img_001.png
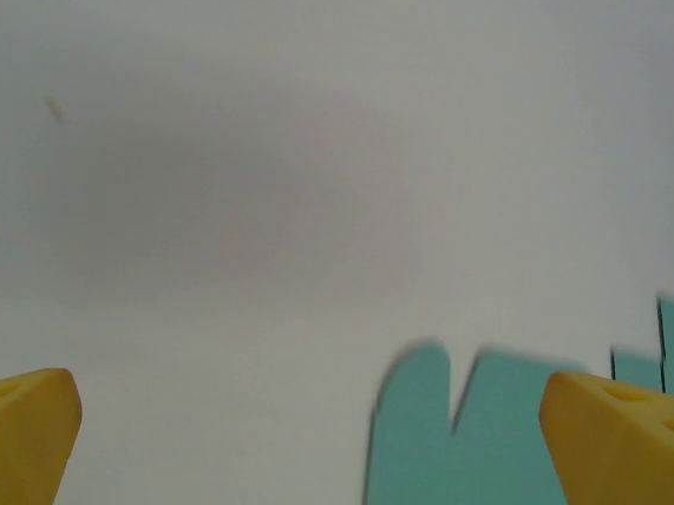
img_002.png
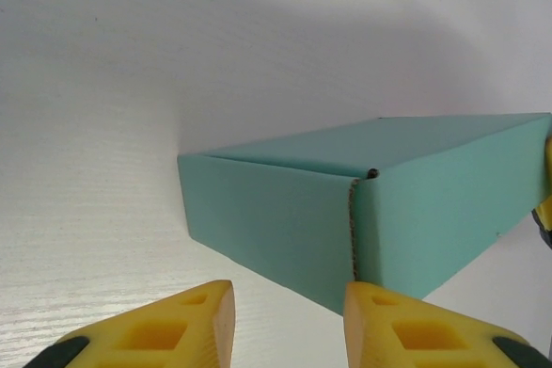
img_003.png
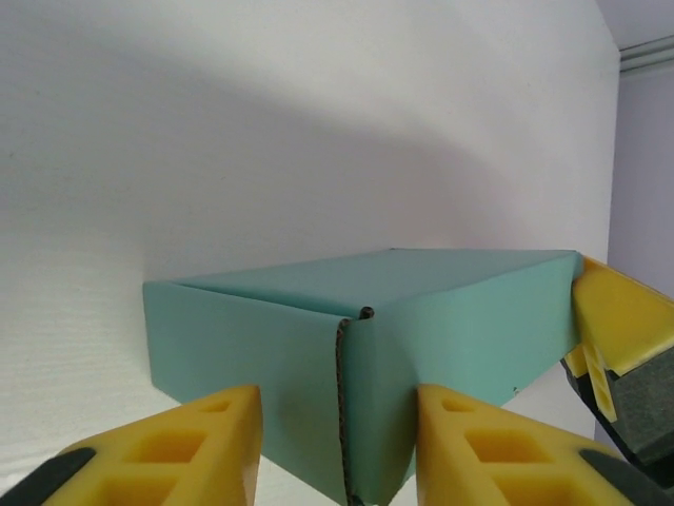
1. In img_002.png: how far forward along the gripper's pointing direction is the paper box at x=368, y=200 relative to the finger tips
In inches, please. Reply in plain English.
0.3 inches from the fingertips.
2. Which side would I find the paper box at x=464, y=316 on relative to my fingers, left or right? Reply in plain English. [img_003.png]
I'm going with right.
